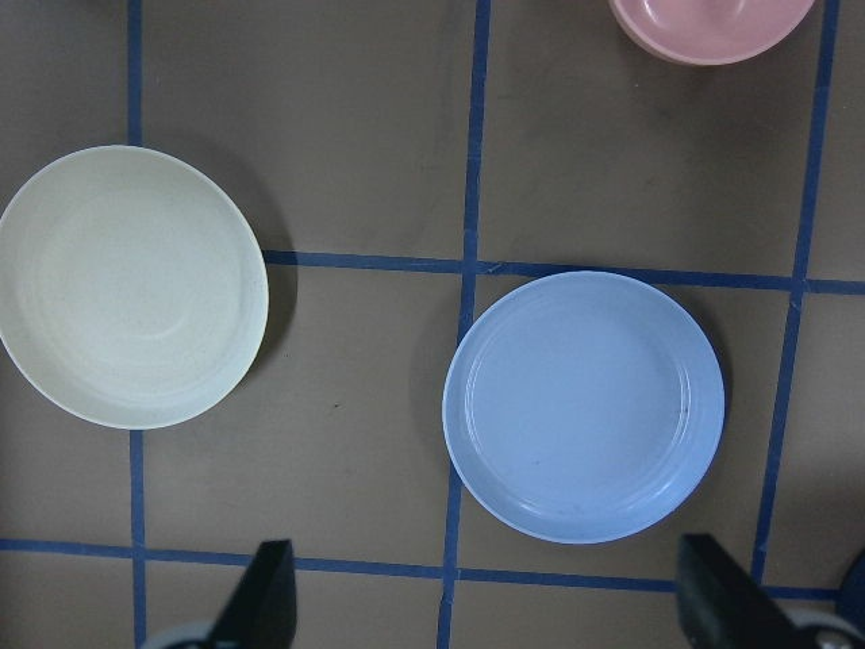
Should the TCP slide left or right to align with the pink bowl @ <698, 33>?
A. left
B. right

B

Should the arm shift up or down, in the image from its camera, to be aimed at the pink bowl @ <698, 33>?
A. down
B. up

B

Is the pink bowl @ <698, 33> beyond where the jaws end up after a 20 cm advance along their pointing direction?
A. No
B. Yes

B

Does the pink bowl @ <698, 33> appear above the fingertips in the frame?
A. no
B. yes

B

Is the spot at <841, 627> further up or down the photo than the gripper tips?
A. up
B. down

B

